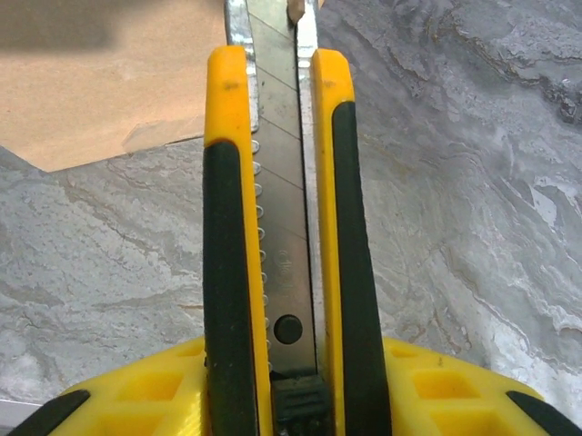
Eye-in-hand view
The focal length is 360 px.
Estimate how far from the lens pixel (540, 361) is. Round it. 11 in.
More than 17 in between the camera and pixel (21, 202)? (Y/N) N.
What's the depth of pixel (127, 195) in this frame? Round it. 8 in.
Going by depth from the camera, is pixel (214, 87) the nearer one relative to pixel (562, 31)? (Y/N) Y.
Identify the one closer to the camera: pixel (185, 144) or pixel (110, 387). Pixel (110, 387).
